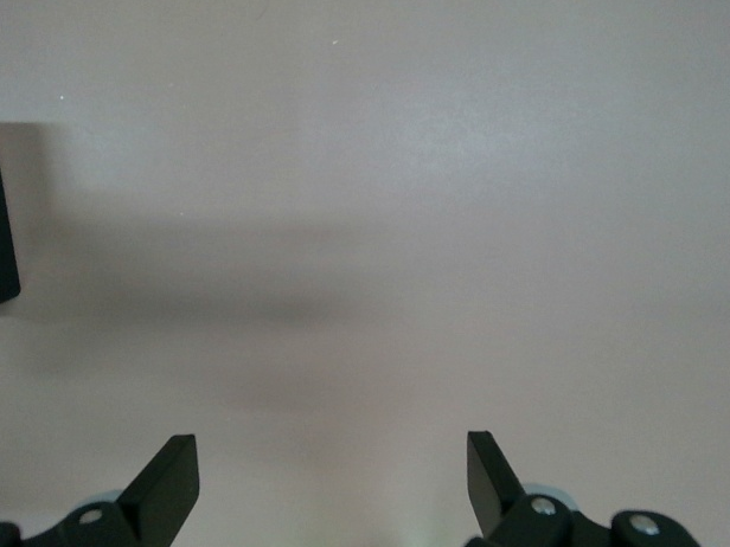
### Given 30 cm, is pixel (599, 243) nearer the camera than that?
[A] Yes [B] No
B

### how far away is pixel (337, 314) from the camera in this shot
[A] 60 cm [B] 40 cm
A

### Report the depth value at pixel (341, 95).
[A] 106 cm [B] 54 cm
B

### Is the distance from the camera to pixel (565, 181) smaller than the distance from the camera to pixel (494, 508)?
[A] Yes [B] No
B

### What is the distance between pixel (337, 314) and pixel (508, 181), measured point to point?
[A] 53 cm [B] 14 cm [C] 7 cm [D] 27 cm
D

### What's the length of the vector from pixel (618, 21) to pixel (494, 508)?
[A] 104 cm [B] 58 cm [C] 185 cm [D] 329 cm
B

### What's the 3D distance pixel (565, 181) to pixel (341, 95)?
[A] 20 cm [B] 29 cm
B

